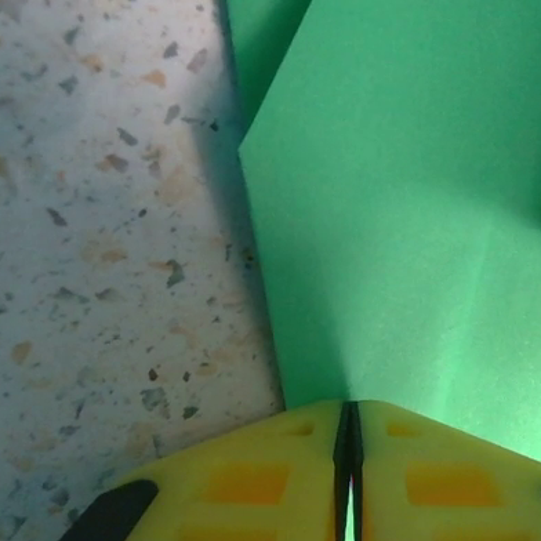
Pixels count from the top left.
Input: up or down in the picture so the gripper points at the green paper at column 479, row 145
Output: Up
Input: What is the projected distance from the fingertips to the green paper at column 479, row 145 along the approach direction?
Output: 2 cm
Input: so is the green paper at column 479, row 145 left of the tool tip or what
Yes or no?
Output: No
